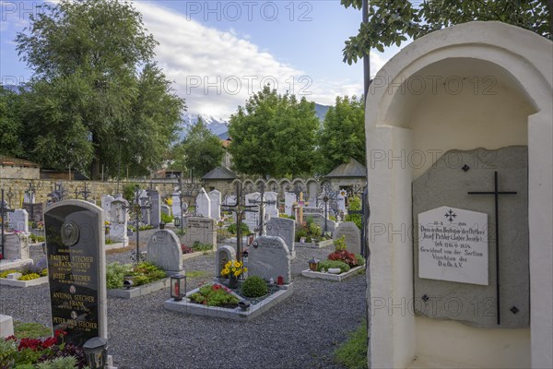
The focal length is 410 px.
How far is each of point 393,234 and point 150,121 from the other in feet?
106

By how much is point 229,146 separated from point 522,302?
39.8 metres

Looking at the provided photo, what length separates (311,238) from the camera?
16.0 metres

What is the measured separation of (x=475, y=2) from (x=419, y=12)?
95 cm

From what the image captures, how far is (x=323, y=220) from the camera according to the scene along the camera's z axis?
704 inches

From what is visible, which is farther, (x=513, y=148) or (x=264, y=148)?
(x=264, y=148)

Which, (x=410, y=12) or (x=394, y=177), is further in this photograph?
(x=410, y=12)

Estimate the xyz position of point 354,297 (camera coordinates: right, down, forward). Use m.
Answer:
(1.66, 2.41, 8.74)

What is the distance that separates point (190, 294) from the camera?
325 inches

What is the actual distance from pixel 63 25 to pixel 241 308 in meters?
33.0

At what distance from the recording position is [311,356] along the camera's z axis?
18.9 feet

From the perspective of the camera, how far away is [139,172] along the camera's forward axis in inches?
1471

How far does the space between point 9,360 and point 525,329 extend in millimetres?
5319

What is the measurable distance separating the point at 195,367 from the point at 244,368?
65 cm

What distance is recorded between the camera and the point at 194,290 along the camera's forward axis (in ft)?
28.2

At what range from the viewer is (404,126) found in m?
4.07

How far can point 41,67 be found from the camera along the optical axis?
3306cm

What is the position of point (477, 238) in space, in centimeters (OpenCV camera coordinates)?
(188, 50, 382)

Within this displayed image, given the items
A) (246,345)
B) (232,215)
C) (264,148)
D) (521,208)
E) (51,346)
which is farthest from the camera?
(264,148)

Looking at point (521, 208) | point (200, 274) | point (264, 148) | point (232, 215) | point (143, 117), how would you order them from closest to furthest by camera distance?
point (521, 208)
point (200, 274)
point (232, 215)
point (143, 117)
point (264, 148)

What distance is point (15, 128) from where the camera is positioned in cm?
3014

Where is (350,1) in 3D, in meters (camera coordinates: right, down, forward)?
(1.12, -2.76, 6.16)

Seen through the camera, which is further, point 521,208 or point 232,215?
point 232,215
